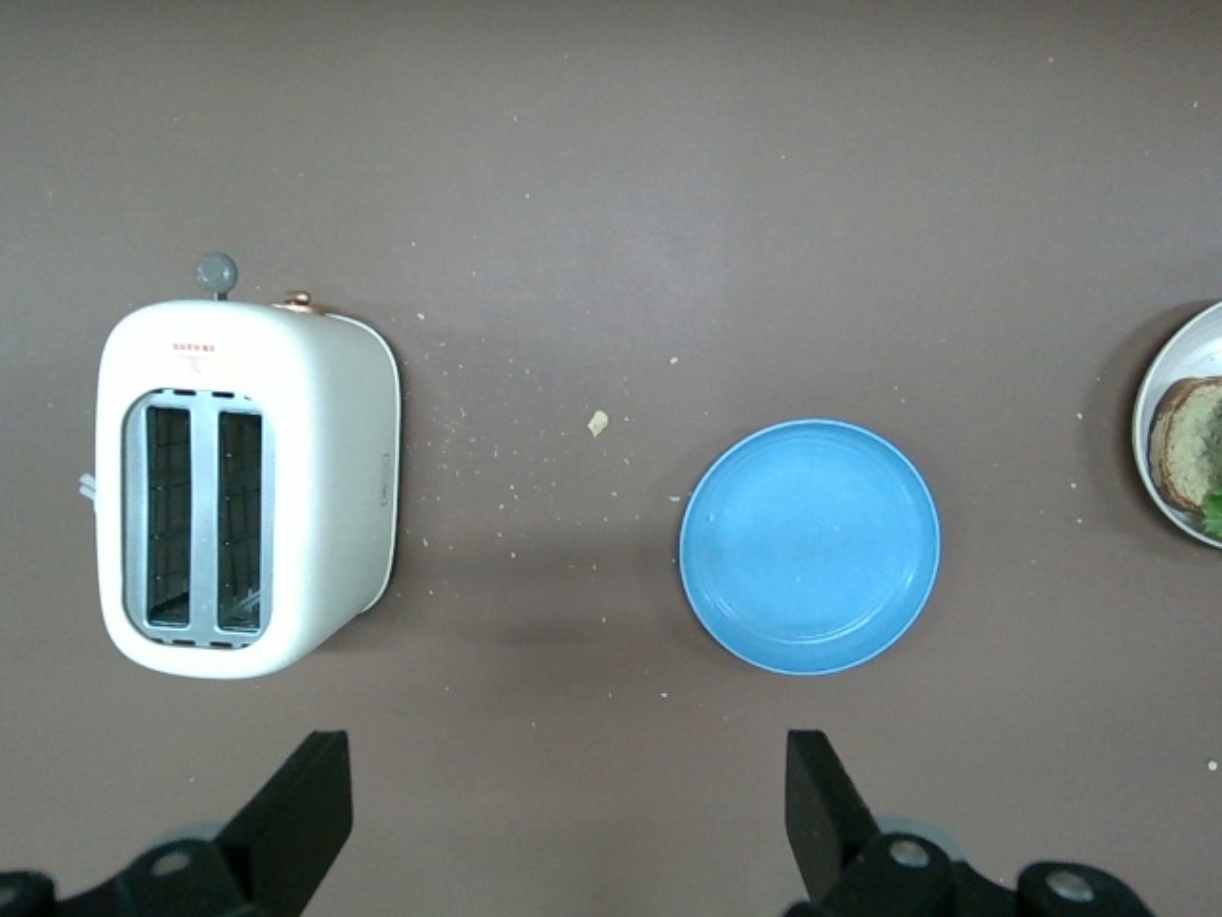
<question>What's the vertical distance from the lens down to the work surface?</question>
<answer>57.2 centimeters</answer>
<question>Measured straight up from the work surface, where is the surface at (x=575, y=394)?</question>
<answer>0.0 centimeters</answer>
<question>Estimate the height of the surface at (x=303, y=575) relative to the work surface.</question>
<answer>15.7 centimeters</answer>
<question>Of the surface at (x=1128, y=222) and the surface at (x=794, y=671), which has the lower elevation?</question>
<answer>The surface at (x=1128, y=222)</answer>
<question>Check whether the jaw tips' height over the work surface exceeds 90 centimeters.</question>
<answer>No</answer>
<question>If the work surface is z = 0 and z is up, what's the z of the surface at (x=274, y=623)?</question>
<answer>16.3 centimeters</answer>
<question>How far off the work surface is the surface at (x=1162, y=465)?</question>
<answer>2.0 centimeters</answer>
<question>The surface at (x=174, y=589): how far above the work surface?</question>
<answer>13.4 centimeters</answer>
